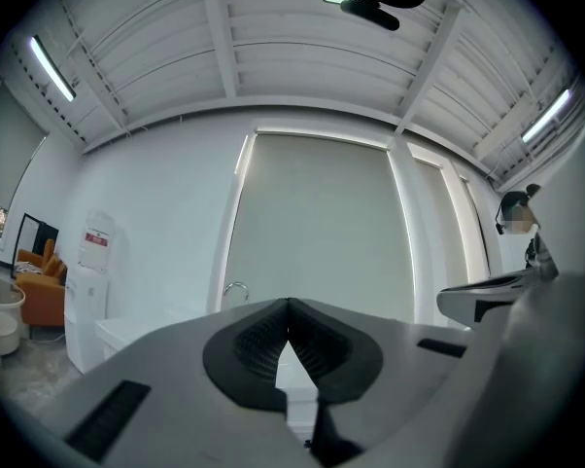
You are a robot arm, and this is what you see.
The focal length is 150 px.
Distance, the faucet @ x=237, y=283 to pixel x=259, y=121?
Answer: Roughly 157.4 centimetres
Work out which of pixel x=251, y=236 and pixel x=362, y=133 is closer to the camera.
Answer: Pixel x=251, y=236
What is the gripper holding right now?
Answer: Nothing that can be seen
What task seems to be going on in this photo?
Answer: No clear task can be made out, as the gripper is just pointed toward a wall with a covered window.
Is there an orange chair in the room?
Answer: Yes, there is an orange chair on the left side.
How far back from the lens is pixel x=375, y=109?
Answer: Roughly 118.7 centimetres
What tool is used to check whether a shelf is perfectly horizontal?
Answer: A spirit level
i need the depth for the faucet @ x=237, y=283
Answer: Roughly 69.7 centimetres
